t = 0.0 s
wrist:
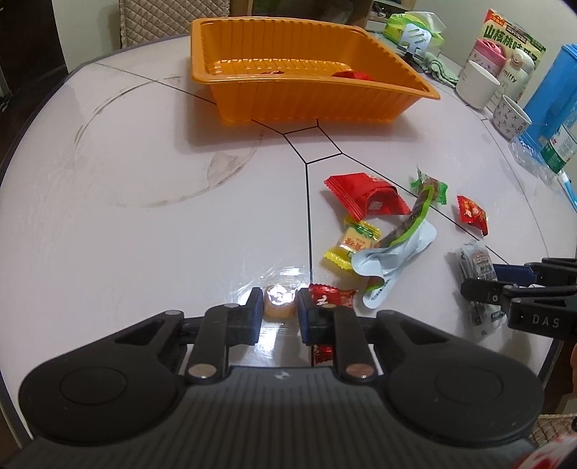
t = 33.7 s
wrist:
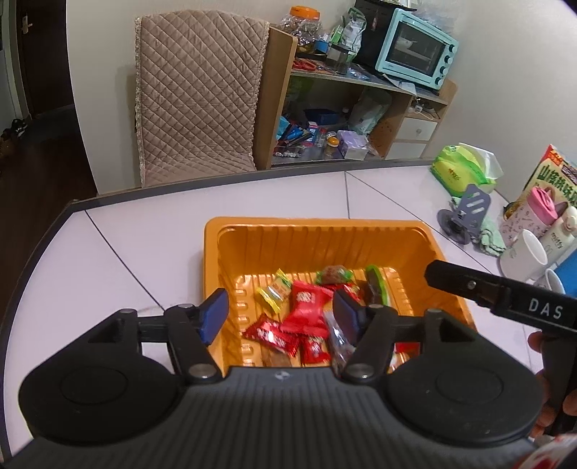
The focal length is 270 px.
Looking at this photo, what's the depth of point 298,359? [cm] 24.4 centimeters
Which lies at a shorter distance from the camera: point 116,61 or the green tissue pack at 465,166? the green tissue pack at 465,166
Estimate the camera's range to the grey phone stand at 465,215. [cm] 39.4 centimeters
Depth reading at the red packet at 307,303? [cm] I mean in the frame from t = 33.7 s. 25.8 centimeters
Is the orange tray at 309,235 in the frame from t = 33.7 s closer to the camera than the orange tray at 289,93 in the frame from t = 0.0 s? no
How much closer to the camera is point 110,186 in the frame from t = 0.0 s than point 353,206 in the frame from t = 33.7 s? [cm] 21.8 centimeters
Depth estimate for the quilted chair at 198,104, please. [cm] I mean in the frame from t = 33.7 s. 82.1 centimeters
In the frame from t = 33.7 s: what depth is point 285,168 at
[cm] 45.1 centimeters
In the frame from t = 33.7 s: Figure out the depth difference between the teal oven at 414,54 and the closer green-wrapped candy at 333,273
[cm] 59.9 centimeters
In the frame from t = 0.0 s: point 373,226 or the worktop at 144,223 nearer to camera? the worktop at 144,223
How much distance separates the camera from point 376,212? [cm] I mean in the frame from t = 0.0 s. 21.9 centimeters
